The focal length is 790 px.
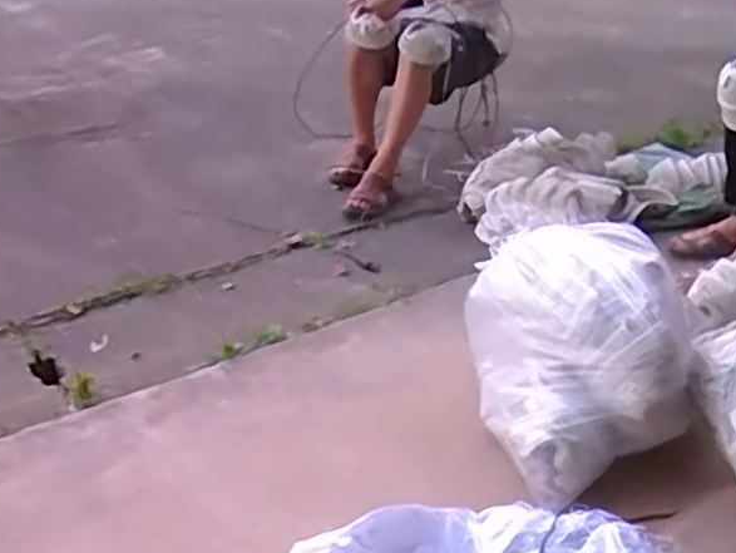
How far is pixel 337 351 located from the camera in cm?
158.7

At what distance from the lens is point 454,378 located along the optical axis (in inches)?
56.22

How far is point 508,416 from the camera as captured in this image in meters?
1.27

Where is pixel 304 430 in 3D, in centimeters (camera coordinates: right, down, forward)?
(-10.7, 25.8, 132.9)

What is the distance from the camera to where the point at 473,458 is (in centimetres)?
129.1

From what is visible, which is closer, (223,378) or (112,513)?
(112,513)

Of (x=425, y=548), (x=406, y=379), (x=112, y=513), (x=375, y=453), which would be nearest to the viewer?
(x=425, y=548)

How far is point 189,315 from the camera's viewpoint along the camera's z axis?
174.3 cm

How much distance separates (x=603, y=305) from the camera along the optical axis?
3.940 ft

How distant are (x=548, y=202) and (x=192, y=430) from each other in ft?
3.54

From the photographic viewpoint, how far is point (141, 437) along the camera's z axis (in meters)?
1.33

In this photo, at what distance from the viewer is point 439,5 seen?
2713 millimetres

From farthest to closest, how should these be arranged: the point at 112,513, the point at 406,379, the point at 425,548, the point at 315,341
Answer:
the point at 315,341 → the point at 406,379 → the point at 112,513 → the point at 425,548

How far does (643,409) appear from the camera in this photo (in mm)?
1141

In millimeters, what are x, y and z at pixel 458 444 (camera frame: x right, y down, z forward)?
(148, 276, 1307)

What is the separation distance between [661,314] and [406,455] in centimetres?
45.3

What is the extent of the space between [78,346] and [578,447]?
1061 mm

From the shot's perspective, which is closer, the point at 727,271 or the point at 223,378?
the point at 223,378

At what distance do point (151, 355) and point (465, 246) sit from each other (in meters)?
0.93

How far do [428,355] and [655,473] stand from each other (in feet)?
1.49

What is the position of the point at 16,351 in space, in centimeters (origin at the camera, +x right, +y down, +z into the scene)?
(-75.4, 16.2, 169.3)

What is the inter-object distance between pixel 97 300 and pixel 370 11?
1.18 metres

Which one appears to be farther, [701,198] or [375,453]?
[701,198]
